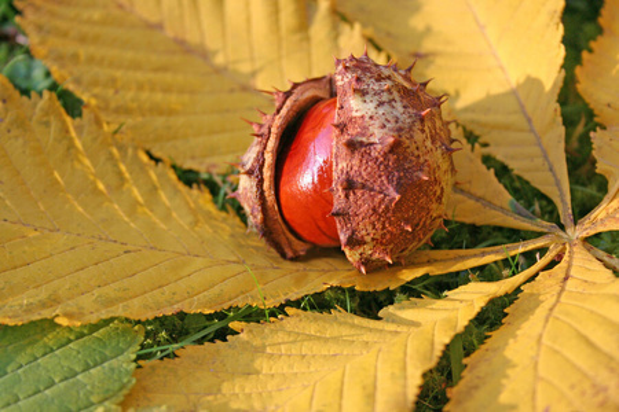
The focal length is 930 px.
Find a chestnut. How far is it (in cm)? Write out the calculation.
Position in the image: (348, 166)
Edge pixels: (249, 216), (442, 120)
Span in the image = √((442 − 249)² + (216 − 120)²) = 216 px
True span ≈ 5.0 cm
Depth = focal length × true span / span in the image = 930 × 5.0 / 216 = 21.5 cm
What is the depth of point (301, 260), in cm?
24.1
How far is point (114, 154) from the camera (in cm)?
25.4
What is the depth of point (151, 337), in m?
0.231
